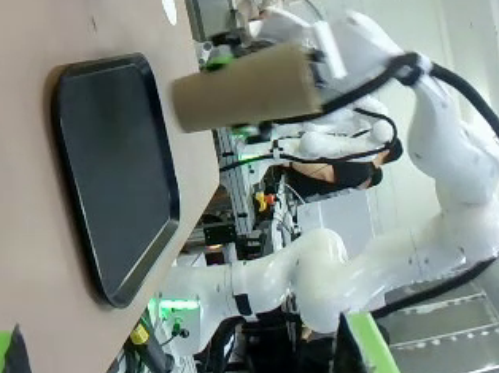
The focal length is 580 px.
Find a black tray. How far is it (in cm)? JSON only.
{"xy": [107, 103], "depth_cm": 70.0}
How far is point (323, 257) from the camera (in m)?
1.032
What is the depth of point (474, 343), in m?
3.694
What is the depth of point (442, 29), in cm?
446.7
